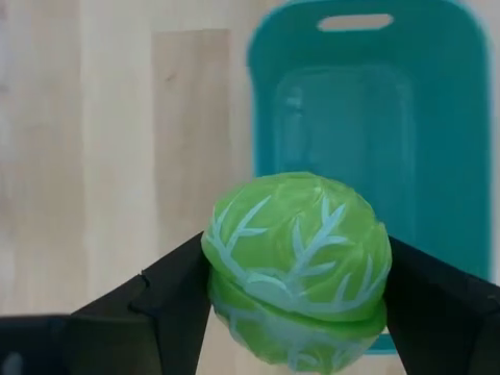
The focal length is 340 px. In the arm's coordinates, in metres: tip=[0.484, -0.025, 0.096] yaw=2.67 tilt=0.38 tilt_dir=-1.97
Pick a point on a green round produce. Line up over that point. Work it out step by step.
Green round produce: at (296, 244)
Spot straight below the gripper: (296, 250)
Gap right in the picture ≈ -0.002 m
Gap up in the picture ≈ 0.006 m
Picture right, in the arm's axes = (cos(yaw), sin(yaw)) = (cos(2.67), sin(2.67)) = (-0.891, 0.454)
Picture up, in the arm's axes = (-sin(yaw), cos(yaw)) = (-0.454, -0.891)
Move = gap right · picture right + gap up · picture up = -0.002 · (-0.891, 0.454) + 0.006 · (-0.454, -0.891) = (-0.001, -0.006) m
Target = tip + move = (0.484, -0.025) + (-0.001, -0.006) = (0.483, -0.031) m
Length of the move = √((-0.001)² + (-0.006)²) = 0.006 m
Lined up to begin with (within 0.02 m)? 0.006 < 0.02, so yes
